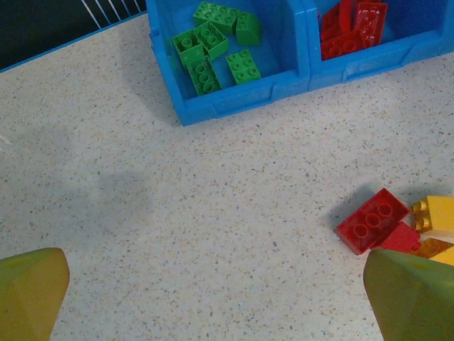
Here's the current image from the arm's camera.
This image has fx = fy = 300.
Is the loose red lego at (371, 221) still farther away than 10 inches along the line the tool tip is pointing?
Nope
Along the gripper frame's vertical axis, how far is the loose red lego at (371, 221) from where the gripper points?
Down by 4.6 inches
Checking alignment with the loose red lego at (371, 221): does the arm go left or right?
Right
